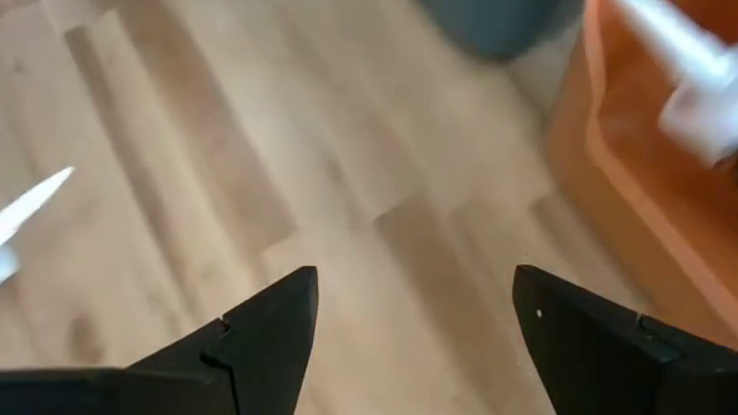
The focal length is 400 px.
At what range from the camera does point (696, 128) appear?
177 millimetres

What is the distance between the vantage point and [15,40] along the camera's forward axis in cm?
33.6

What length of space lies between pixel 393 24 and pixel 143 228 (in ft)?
0.779

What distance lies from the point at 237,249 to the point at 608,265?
0.247m

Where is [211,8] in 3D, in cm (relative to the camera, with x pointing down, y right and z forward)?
(-16.1, -12.7, 33.1)

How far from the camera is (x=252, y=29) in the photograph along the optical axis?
32.2cm

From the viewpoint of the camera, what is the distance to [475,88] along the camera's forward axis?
296 millimetres

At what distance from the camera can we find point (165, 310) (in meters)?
0.271

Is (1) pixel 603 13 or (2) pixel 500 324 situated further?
(2) pixel 500 324

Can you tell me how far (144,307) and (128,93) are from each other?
0.163 meters

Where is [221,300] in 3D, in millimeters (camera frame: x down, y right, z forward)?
(61, -97, 270)

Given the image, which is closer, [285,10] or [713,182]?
[713,182]

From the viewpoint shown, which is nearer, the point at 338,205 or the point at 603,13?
the point at 603,13

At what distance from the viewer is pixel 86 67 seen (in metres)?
0.324

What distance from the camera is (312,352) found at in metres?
0.259

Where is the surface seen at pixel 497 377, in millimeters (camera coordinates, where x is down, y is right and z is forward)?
(106, 81, 249)

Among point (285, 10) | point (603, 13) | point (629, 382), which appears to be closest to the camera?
point (629, 382)

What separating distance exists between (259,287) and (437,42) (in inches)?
8.72

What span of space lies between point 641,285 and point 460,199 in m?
0.119

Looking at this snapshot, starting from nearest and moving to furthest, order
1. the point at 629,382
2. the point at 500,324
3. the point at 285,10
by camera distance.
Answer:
1. the point at 629,382
2. the point at 500,324
3. the point at 285,10

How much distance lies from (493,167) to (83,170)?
296 millimetres

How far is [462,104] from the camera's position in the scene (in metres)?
0.293

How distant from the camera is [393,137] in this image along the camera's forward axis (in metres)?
0.291
